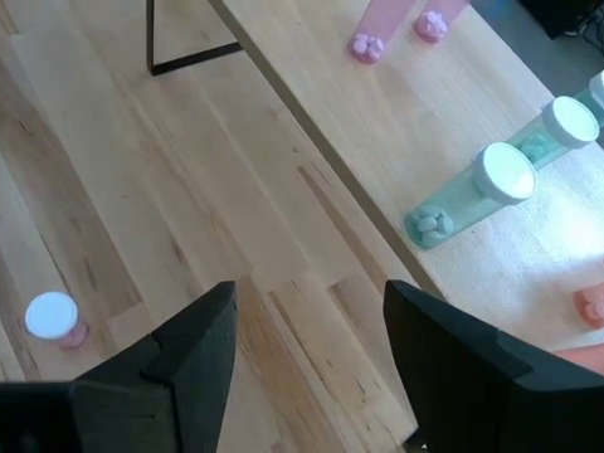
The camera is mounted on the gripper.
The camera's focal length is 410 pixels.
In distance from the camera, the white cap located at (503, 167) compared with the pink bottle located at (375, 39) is closer.
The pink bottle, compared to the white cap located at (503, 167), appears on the left side in the image.
